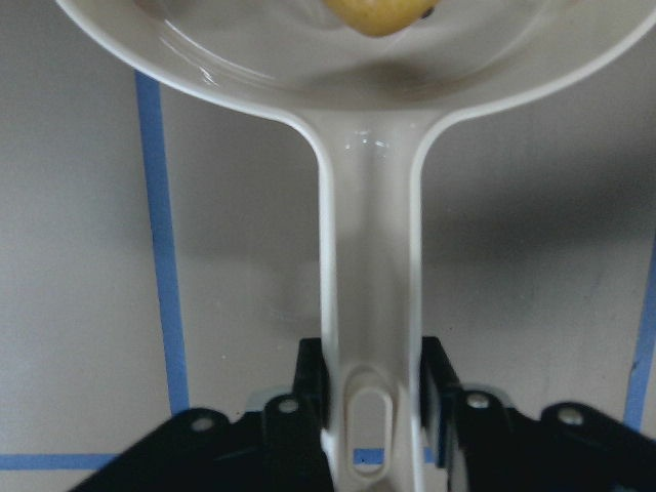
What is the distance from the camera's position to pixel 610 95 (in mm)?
212

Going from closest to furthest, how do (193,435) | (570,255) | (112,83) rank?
1. (193,435)
2. (112,83)
3. (570,255)

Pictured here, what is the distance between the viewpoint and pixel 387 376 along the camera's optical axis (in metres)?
0.146

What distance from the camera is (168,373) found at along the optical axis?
0.788 ft

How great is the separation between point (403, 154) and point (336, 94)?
0.177 feet

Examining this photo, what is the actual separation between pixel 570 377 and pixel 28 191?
0.913 ft

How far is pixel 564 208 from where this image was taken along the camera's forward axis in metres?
0.225

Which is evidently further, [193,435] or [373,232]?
[373,232]

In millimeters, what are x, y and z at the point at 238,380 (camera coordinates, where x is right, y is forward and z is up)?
(-50, 242, -69)

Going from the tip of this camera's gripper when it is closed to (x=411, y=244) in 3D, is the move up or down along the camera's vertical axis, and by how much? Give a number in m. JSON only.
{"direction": "up", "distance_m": 0.039}

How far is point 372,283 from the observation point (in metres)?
0.148

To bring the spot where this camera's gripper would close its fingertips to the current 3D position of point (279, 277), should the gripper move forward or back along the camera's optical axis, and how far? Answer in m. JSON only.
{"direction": "forward", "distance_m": 0.070}

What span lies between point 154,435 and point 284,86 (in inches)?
5.30

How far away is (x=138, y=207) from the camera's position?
0.718ft

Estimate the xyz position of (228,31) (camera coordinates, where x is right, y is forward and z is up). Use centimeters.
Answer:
(-4.1, 17.9, 8.0)

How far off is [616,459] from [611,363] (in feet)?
0.598

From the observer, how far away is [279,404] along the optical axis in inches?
4.33

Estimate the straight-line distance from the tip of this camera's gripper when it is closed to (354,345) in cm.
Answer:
1.6

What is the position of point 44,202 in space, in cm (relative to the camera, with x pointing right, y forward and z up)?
(-13.2, 21.7, 1.9)

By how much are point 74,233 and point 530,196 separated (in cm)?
21.2

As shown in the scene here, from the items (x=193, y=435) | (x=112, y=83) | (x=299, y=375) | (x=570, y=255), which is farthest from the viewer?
(x=570, y=255)

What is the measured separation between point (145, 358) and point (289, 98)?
0.495 feet

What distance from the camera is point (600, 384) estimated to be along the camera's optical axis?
24.9cm

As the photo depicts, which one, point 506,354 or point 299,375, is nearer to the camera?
point 299,375

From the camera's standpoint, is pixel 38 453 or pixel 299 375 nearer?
pixel 299 375

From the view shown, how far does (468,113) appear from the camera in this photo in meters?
0.145

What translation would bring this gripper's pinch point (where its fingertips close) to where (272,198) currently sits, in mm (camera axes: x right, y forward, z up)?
(-41, 60, 60)
